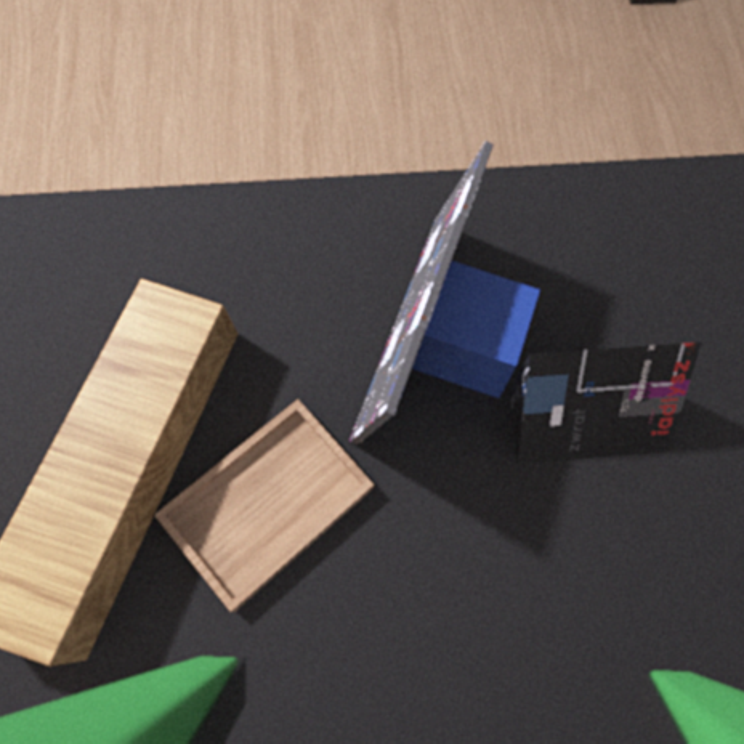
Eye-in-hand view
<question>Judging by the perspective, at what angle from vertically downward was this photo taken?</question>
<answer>19 degrees.</answer>
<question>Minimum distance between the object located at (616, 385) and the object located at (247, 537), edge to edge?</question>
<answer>9.2 centimetres.</answer>
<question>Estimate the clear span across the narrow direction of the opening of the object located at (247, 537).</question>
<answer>6.3 centimetres.</answer>
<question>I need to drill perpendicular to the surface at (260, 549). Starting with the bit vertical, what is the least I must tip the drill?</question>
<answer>0 degrees.</answer>
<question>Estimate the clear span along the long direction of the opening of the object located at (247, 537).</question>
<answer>9.7 centimetres.</answer>
